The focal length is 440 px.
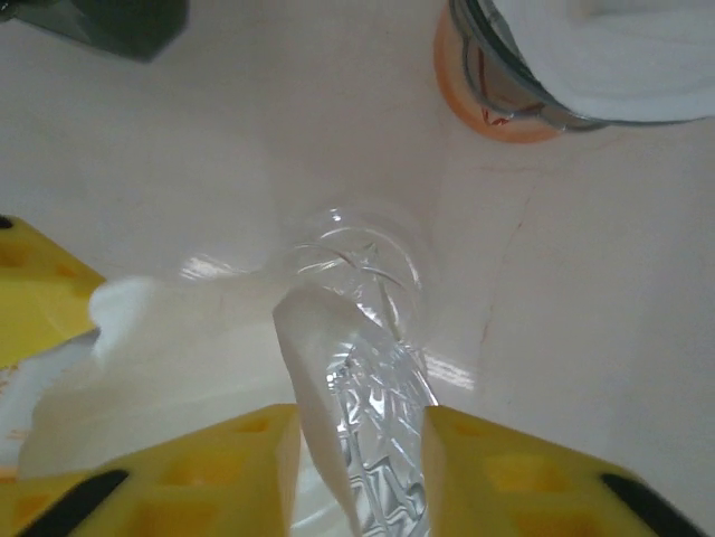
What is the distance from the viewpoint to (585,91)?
0.346 ft

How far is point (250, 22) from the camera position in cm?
27.5

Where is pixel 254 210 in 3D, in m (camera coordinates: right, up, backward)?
(-0.070, 0.040, -0.303)

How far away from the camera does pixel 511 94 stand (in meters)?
0.180

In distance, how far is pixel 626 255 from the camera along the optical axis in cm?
27.4

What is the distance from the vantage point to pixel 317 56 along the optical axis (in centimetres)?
27.3

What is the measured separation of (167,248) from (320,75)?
0.163 meters

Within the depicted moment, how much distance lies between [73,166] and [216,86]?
125mm

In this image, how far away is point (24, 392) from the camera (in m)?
0.288

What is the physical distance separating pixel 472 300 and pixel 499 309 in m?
0.019

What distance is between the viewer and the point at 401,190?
28.5cm

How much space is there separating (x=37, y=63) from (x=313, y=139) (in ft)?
0.661

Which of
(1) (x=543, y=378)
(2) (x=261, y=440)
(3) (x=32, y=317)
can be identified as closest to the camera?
(2) (x=261, y=440)

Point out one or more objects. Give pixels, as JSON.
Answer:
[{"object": "coffee filter", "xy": [180, 348]}, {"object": "orange-based dripper", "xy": [492, 118]}, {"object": "clear dripper", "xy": [363, 279]}]

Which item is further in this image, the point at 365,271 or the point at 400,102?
the point at 365,271

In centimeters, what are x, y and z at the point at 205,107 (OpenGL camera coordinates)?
(-10.0, 10.7, -29.1)

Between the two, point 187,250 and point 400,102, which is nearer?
point 400,102

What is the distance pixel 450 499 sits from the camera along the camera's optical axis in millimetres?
66
